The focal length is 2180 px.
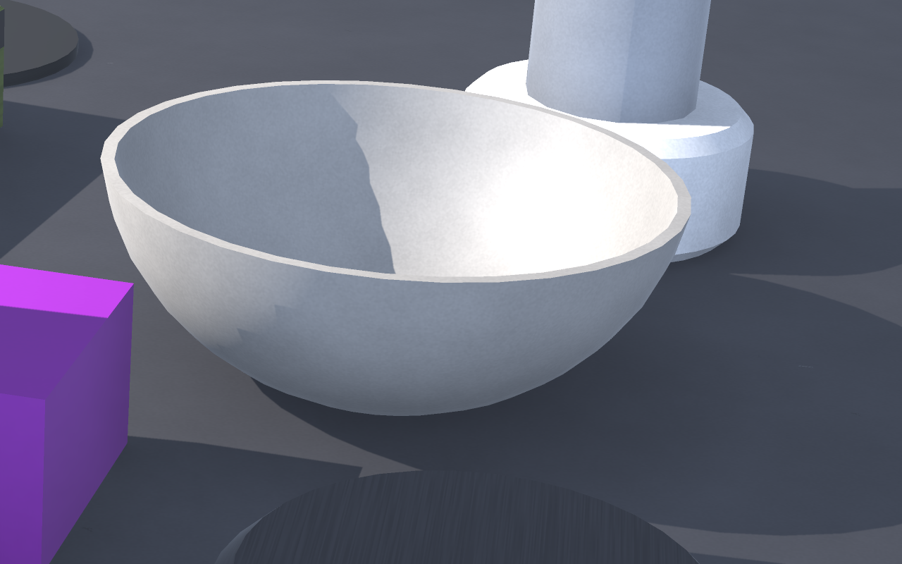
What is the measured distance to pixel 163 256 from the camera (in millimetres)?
447

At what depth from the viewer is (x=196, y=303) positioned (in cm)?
44.7

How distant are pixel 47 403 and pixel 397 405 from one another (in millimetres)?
92

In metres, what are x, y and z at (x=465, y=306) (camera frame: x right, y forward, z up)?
(0.003, 0.430, -0.005)

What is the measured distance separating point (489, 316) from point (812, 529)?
80 millimetres

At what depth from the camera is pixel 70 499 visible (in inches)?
16.25

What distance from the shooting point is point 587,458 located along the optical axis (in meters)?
0.47

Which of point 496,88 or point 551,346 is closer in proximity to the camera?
point 551,346

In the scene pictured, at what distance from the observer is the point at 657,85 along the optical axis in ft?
1.87

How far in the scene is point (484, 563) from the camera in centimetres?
34.8

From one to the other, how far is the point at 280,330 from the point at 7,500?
2.75 inches

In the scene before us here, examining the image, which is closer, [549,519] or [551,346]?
[549,519]

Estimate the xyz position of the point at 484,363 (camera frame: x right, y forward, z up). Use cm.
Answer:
(0.7, 44.3, -1.7)

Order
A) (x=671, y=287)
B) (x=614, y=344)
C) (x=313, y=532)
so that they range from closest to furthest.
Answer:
1. (x=313, y=532)
2. (x=614, y=344)
3. (x=671, y=287)

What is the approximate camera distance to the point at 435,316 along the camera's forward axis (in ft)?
1.41

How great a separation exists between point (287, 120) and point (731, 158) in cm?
12.1

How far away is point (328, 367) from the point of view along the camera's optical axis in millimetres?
443
